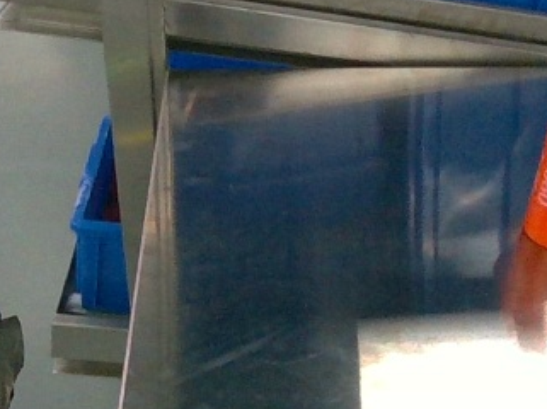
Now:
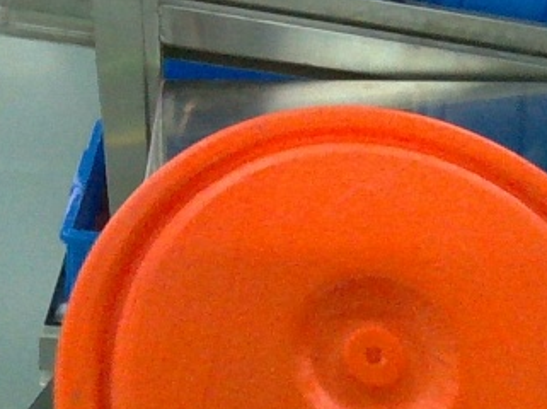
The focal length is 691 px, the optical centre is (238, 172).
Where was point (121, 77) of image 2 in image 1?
[129, 68]
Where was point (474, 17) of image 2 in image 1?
[467, 6]
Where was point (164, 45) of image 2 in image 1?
[169, 37]
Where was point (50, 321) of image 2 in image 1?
[62, 310]
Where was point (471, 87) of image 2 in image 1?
[465, 73]
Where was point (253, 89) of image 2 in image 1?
[255, 78]
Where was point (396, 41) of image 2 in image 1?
[392, 30]
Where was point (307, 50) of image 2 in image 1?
[307, 39]
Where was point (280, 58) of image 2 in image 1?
[280, 48]
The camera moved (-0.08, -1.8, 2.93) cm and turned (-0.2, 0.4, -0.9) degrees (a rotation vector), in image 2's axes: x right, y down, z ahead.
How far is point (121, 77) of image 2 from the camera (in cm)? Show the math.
Match in image 1: (129, 68)
Lens distortion: small
With the camera's turn undone = (129, 68) rotated by (0.2, -0.4, 0.9) degrees = (126, 64)
Parallax in y = 64 − 77 = -13 px
Pixels from centre = 64 − 172 = -108 px
Depth = (focal length × move down − pixels from centre × move ahead) ÷ parallax = (691 × (-1.8) − (-108) × 2.93) ÷ (-13) = (-1243.8 − (-316.44)) ÷ (-13) = -927.36 ÷ (-13) = 71.3 cm
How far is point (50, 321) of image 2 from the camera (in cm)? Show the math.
Match in image 1: (62, 310)
Lens distortion: small
With the camera's turn undone = (62, 310) rotated by (0.2, -0.4, 0.9) degrees = (55, 305)
Parallax in y = 305 − 321 = -16 px
Pixels from centre = 305 − 172 = 133 px
Depth = (focal length × move down − pixels from centre × move ahead) ÷ parallax = (691 × (-1.8) − 133 × 2.93) ÷ (-16) = (-1243.8 − 389.69) ÷ (-16) = -1633.49 ÷ (-16) = 102.1 cm
